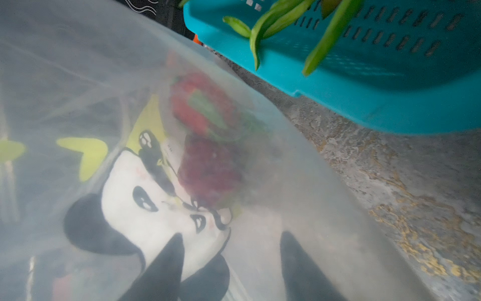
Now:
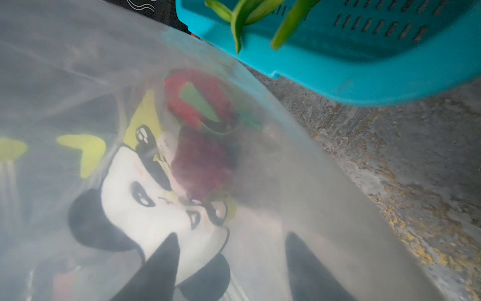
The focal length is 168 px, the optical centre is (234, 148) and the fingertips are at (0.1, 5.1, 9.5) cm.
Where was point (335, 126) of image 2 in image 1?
[345, 135]
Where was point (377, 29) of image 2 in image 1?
[388, 42]
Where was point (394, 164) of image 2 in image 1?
[406, 176]
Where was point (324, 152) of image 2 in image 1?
[332, 164]
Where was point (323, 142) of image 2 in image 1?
[332, 151]
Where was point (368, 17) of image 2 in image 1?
[379, 30]
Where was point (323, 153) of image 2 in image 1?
[329, 168]
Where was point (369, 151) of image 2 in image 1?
[380, 162]
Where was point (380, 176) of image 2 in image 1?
[391, 187]
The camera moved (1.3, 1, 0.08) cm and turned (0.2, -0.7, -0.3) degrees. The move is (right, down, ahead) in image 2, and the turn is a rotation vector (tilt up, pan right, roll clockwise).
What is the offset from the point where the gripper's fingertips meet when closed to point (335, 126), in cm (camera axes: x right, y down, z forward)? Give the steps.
In image 1: (345, 135)
Lens distortion: small
Without the rotation = (345, 135) rotated by (-0.2, 0.7, 0.3) degrees = (348, 136)
Disparity in x = 348 - 335 = 13 px
Pixels from centre = 348 - 234 = 114 px
Depth = (focal length × move right - pixels from centre × move ahead) / disparity = (168 × 1.3 - 114 × 0.08) / 13 = (218.4 - 9.12) / 13 = 209.28 / 13 = 16.1 cm
Right of the camera = (x - centre x) × depth / focal length = (335 - 234) × 16.1 / 168 = 9.7 cm
Down from the camera = (y - centre y) × depth / focal length = (126 - 148) × 16.1 / 168 = -2.1 cm
From the fingertips = (right, down, depth) - fingertips = (9.7, -2.1, 16.1) - (0.1, 5.1, 9.5) = (9.6, -7.2, 6.6) cm
Between the fingers? no
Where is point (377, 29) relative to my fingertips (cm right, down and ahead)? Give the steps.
In image 1: (388, 42)
Lens distortion: small
Without the rotation = (388, 42) rotated by (-0.2, 0.7, 0.3) degrees = (392, 42)
Disparity in x = 392 - 377 = 15 px
Pixels from centre = 392 - 234 = 158 px
Depth = (focal length × move right - pixels from centre × move ahead) / disparity = (168 × 1.3 - 158 × 0.08) / 15 = (218.4 - 12.64) / 15 = 205.76 / 15 = 13.7 cm
Right of the camera ≈ 11.8 cm
Down from the camera ≈ -9.0 cm
From the fingertips = (right, down, depth) - fingertips = (11.8, -9.0, 13.7) - (0.1, 5.1, 9.5) = (11.7, -14.1, 4.2) cm
Between the fingers? no
